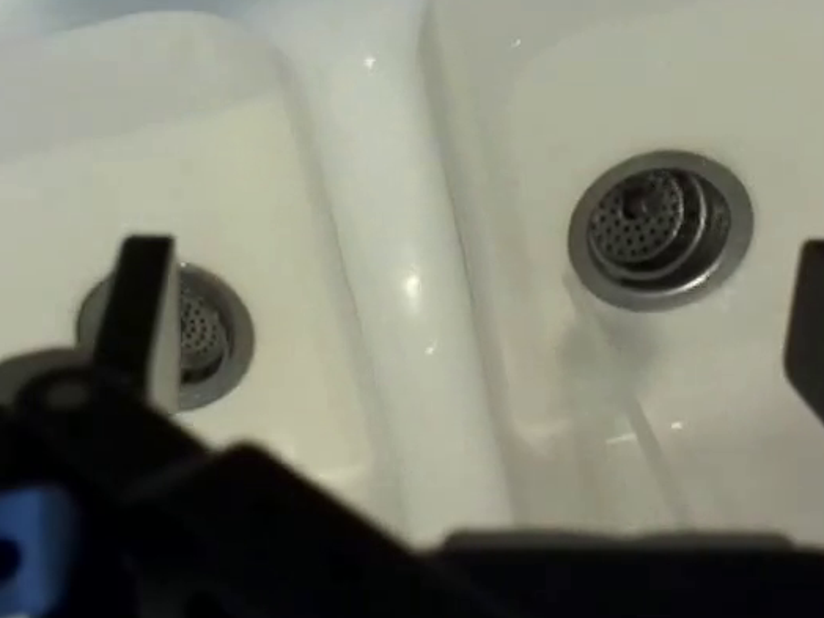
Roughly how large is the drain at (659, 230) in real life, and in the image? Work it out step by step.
Physical span ≈ 11.1 cm
Opposite edges: (570, 248), (750, 212)
Span in the image = √((750 − 570)² + (248 − 212)²) = 184 px
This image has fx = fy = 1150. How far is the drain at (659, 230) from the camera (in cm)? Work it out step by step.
Depth = focal length × physical span ÷ span in the image = 1150 × 11.1 ÷ 184 = 69.4 cm
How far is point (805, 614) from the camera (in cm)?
8.8
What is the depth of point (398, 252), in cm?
52.0
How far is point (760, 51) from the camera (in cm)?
66.2
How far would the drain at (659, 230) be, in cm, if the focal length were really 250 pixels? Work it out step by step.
Depth = focal length × physical span ÷ span in the image = 250 × 11.1 ÷ 184 = 15.1 cm
